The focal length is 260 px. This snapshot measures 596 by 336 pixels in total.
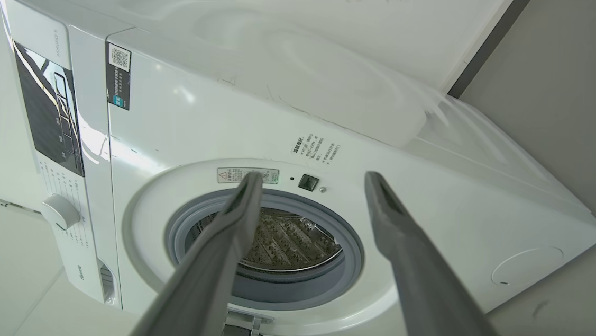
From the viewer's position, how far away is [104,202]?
38.9 cm

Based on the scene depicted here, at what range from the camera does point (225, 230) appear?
0.084m

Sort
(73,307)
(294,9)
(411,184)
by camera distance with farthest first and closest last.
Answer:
(73,307), (294,9), (411,184)

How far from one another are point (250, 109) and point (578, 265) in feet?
1.909

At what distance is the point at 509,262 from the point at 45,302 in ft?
5.505

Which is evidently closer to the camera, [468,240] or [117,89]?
[117,89]

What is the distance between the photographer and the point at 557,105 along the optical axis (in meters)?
0.519

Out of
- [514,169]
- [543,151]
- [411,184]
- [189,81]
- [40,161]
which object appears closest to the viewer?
[189,81]

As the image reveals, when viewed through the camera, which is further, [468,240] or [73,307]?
[73,307]

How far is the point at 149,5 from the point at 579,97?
0.786 m

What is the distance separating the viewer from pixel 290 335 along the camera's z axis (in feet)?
2.002

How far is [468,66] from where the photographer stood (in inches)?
31.23

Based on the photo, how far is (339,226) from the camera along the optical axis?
40.3 cm

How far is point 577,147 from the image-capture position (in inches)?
18.00

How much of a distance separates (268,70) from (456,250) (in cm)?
38.4

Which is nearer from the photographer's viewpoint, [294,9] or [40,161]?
[40,161]

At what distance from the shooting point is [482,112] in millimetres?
739

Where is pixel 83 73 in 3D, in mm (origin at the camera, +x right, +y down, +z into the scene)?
(-224, -99, 273)

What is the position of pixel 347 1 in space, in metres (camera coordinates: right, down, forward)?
(0.141, -0.479, 0.730)

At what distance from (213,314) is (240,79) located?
0.253 metres

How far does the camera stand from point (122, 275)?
51.0 cm

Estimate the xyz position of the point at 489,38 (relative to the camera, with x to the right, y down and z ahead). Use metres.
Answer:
(0.577, -0.388, 0.735)

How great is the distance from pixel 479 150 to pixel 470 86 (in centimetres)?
52.2
